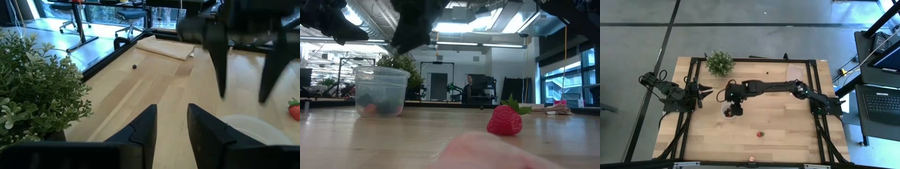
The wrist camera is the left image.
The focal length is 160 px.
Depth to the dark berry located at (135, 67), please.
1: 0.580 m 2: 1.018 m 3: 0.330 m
1
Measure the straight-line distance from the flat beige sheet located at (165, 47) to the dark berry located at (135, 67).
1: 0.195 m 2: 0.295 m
1
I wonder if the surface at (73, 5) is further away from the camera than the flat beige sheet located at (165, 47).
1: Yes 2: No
1
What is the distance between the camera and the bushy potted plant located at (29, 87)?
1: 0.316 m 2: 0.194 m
2
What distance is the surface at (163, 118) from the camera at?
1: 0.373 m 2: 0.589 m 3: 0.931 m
1
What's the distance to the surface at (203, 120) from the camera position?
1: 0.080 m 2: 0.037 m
1
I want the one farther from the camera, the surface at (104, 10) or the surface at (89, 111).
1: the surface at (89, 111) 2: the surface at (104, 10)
2
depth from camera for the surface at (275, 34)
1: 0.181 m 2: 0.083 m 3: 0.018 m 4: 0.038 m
1
